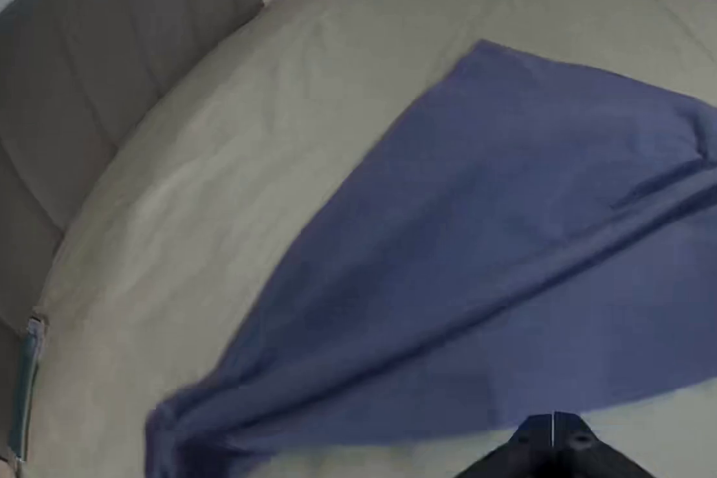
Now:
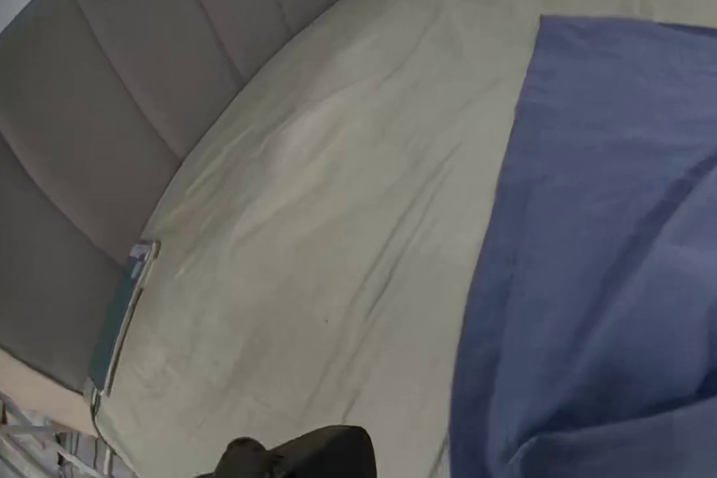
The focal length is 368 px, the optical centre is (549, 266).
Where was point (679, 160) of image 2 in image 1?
[438, 221]
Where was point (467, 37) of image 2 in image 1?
[289, 102]
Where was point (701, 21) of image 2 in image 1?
[519, 58]
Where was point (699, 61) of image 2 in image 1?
[498, 104]
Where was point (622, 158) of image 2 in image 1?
[382, 226]
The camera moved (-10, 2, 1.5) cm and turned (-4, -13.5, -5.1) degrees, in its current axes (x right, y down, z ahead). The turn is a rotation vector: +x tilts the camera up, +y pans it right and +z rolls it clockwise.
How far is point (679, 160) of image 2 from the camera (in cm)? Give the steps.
Match in image 1: (438, 221)
Lens distortion: too large to triangulate
Depth by eye ~ 23.0 cm
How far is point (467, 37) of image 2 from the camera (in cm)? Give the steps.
Match in image 1: (289, 102)
Lens distortion: too large to triangulate
Depth by eye ~ 33.8 cm
